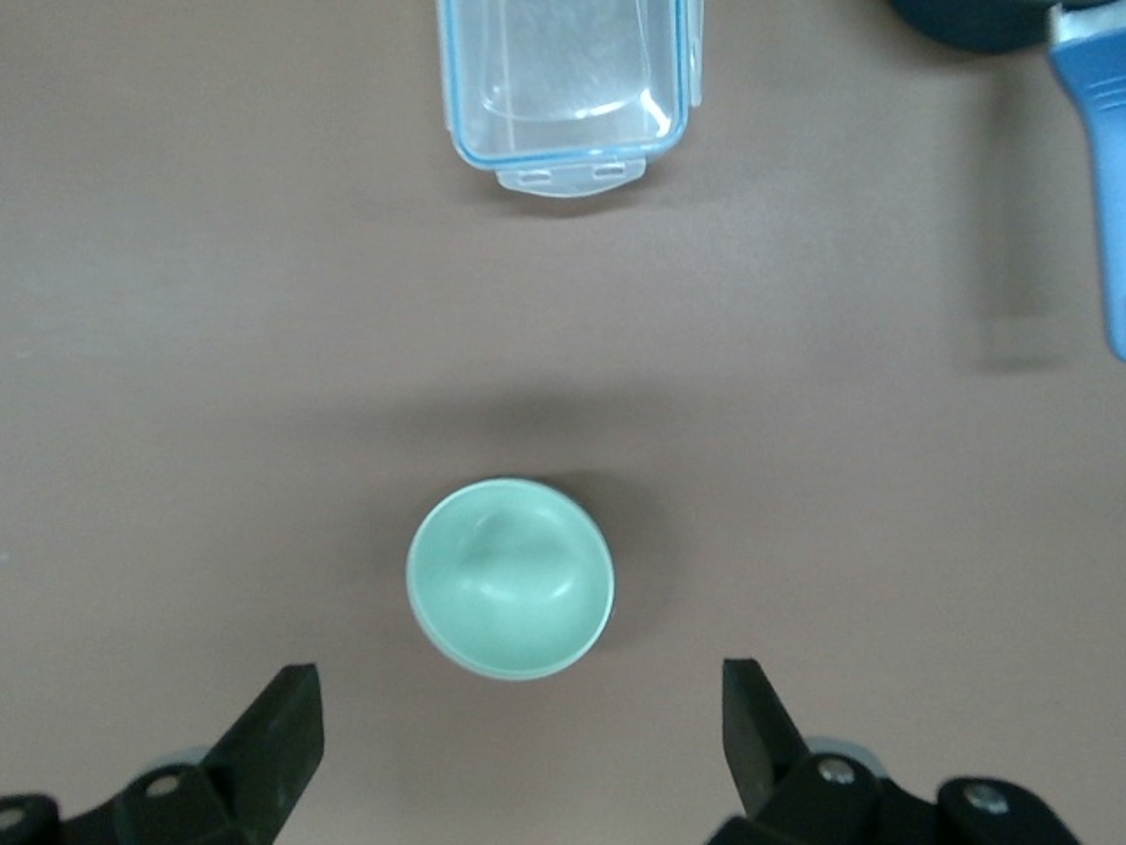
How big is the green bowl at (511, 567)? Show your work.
Actual size ≈ 13.6 cm
Edges: (407, 579), (613, 579)
Apparent size = 613 - 407 = 206 px
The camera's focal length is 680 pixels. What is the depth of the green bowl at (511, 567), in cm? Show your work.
Distance = focal length * actual size / apparent size = 680 * 13.6 / 206 = 44.9 cm
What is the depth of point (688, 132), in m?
0.42
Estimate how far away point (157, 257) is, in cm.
48.2
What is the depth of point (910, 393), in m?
0.43
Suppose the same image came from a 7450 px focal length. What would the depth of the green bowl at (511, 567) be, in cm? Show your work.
Distance = focal length * actual size / apparent size = 7450 * 13.6 / 206 = 491.8 cm
